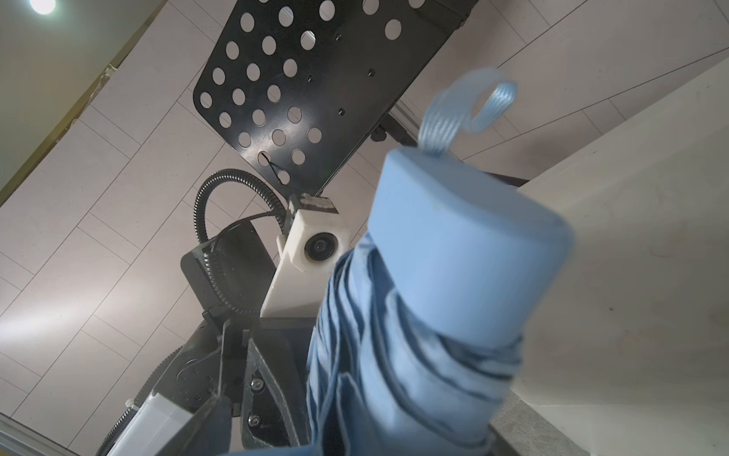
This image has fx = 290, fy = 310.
Operator: Is the spot at (62, 164) less than 400mm from the camera?
Robot: no
Operator: Can you tell how far the spot at (314, 22) is from the camera in millimeters? Leave out the unit.
Robot: 407
Operator: How much distance separates the camera from the spot at (117, 361) in millimeters? Leave out the unit.
Robot: 571
Operator: How far does the spot at (108, 174) lie from the point of view of this shot in millimeters? Leave out the unit.
Robot: 579
Operator: which one is more distant the spot at (86, 429) or the spot at (275, 153)
Robot: spot at (86, 429)
Operator: camera to the spot at (634, 9) distance pls
Report lengths in millimeters. Leave out the unit.
Robot: 369
Operator: distance from the spot at (634, 9) to the spot at (62, 164) in millimeters? Leave out the unit.
Robot: 962
